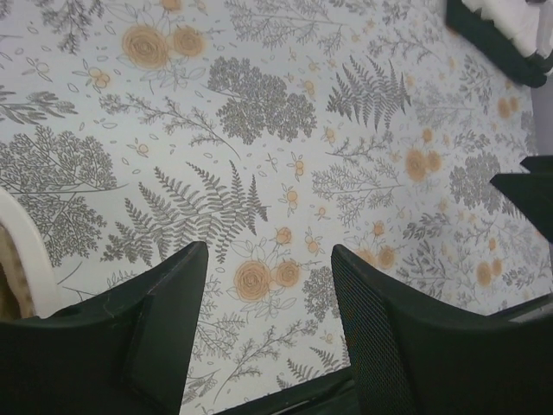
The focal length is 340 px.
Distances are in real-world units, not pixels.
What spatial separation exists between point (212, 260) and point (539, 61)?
0.656 meters

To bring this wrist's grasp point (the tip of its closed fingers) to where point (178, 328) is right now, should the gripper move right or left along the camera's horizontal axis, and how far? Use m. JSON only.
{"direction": "left", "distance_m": 0.028}

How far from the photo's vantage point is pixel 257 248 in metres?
0.339

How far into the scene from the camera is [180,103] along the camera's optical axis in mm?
313

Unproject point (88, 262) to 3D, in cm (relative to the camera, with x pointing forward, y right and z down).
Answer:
(26.6, -14.3, 4.1)

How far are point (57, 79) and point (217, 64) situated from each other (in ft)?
0.463

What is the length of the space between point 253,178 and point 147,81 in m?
0.131

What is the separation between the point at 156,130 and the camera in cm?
30.0

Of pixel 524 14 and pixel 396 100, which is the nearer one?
pixel 396 100

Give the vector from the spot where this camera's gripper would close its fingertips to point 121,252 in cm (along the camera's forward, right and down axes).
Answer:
(12.9, -12.1, 1.6)

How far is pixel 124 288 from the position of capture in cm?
9.3

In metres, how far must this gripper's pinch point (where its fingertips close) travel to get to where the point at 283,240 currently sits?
0.207

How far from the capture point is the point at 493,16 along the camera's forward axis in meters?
0.518

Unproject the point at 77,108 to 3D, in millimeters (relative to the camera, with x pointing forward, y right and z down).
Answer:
(271, -155, -82)

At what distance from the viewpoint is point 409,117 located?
47.1cm

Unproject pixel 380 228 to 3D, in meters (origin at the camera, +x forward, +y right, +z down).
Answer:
(0.426, 0.139, 0.023)

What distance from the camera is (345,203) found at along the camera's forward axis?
1.312ft

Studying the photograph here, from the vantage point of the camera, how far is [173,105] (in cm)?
30.9

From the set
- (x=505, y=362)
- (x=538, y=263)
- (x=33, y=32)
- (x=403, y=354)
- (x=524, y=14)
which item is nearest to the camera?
(x=505, y=362)

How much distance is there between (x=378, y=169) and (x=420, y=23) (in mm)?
251

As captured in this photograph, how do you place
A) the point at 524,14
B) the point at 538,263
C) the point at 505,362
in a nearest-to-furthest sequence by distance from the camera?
the point at 505,362
the point at 524,14
the point at 538,263

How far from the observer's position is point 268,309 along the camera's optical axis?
1.114ft

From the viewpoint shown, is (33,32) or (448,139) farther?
(448,139)

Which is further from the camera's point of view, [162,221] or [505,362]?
[162,221]

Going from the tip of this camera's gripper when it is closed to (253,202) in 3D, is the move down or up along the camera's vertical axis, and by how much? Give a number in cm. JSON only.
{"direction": "up", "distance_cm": 2.6}

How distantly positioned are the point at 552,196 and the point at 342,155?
0.203 metres

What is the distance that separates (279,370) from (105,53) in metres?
0.335
